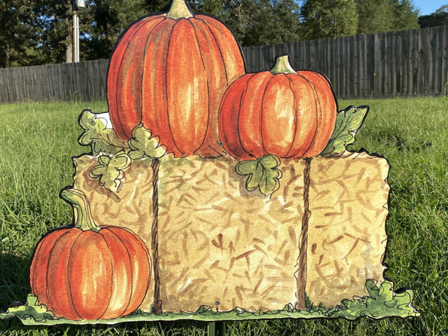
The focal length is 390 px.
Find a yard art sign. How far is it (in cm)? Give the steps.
Pixel: (214, 192)
Edge pixels: (64, 189), (386, 198)
Span in the image = √((386 − 64)² + (198 − 189)²) = 322 px
Actual span ≈ 47.0 cm
Depth = focal length × actual span / span in the image = 390 × 47.0 / 322 = 56.9 cm
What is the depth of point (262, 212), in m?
0.571
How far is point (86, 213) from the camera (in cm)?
56.0
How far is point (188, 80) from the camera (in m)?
0.580
